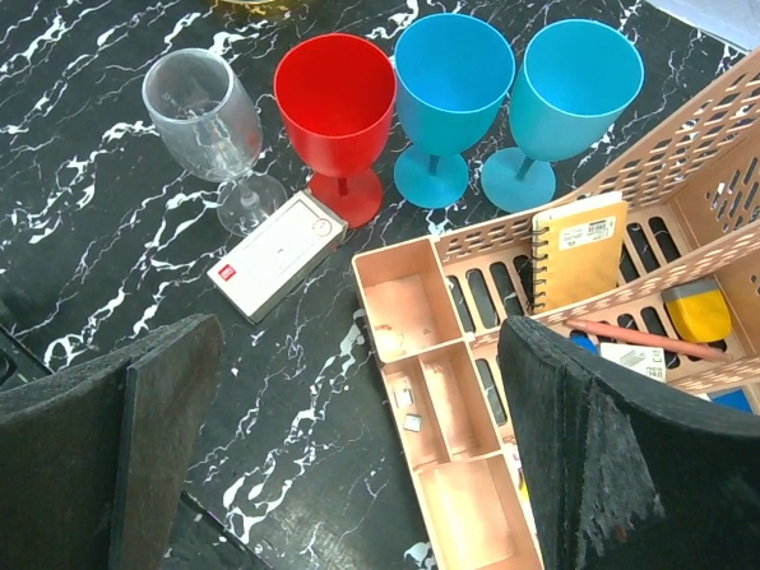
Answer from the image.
Q1. If the gripper moved sideways into the notebook, which side of the gripper, right or left, would lead into the contact, as the camera sees it?
A1. right

Q2. Suppose the picture is rotated 270 degrees counterclockwise. Is the notebook then in the bottom or top half?
A2. bottom

